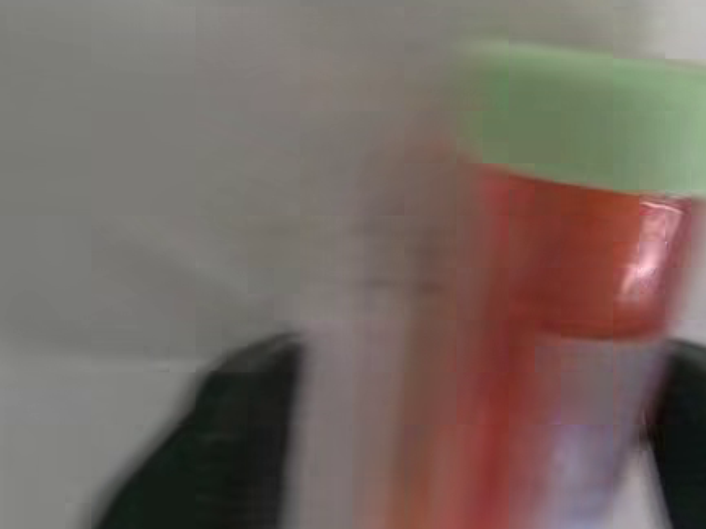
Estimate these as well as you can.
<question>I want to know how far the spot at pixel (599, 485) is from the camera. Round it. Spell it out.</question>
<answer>Three inches.</answer>
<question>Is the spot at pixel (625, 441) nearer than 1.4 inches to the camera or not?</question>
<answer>No.</answer>
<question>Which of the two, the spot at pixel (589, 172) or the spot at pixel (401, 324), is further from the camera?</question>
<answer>The spot at pixel (401, 324).</answer>
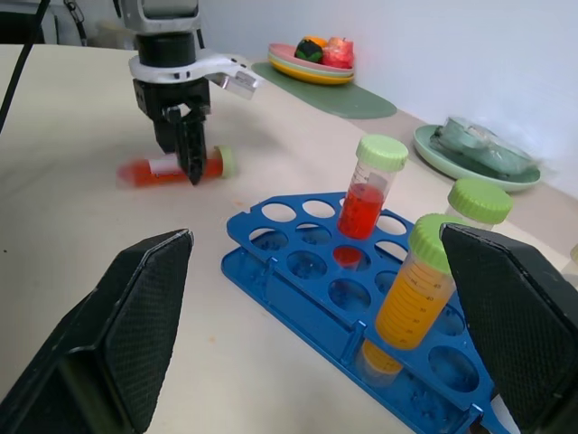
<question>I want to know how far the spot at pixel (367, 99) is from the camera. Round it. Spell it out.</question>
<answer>Twenty-nine inches.</answer>
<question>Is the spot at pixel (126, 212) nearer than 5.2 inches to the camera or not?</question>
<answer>No.</answer>
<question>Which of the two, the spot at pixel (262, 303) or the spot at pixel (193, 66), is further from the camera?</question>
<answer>The spot at pixel (193, 66).</answer>
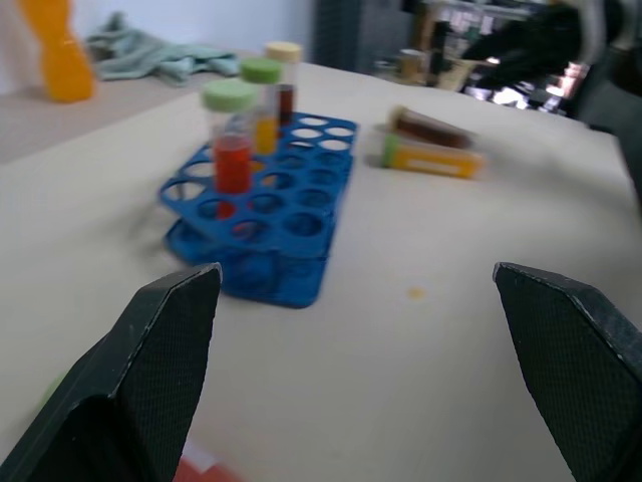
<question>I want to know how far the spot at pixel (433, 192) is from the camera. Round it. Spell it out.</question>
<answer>Sixteen inches.</answer>
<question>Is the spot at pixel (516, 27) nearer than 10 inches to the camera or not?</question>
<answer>No.</answer>
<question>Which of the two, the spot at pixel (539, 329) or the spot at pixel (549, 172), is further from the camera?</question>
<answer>The spot at pixel (549, 172).</answer>
